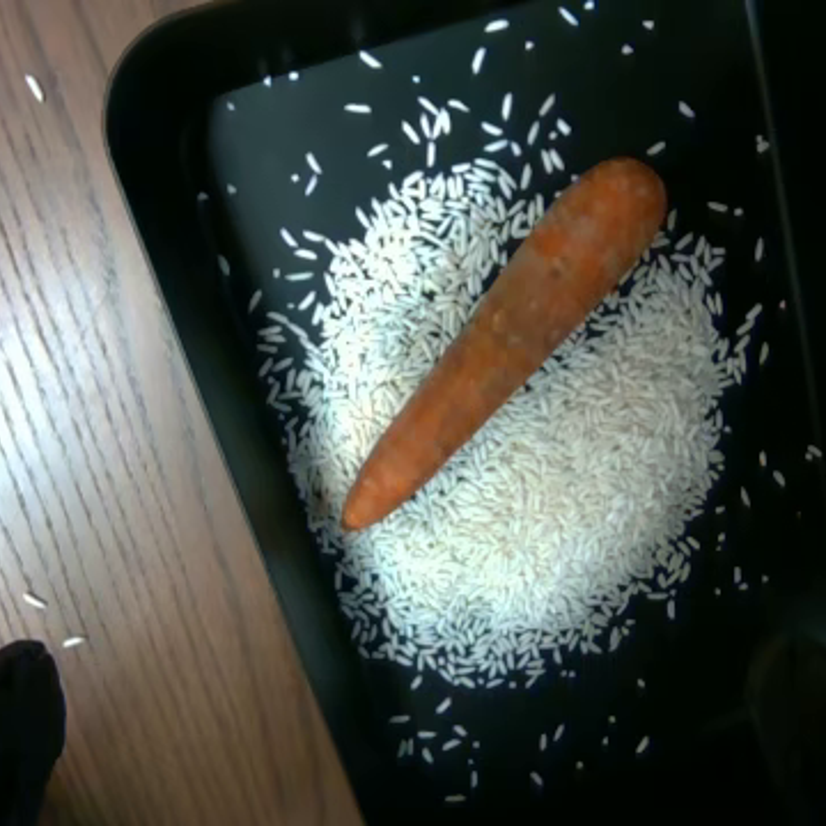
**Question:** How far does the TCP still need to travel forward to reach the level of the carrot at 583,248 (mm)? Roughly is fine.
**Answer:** 122 millimetres

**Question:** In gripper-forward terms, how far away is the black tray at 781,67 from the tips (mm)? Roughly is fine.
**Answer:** 162 millimetres

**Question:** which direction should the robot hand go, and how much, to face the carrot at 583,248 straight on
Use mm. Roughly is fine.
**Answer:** 48 millimetres to the right / 26 millimetres up

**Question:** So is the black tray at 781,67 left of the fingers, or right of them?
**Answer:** right

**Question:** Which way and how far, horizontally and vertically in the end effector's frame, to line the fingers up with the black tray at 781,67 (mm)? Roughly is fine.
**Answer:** 108 millimetres to the right / 68 millimetres up

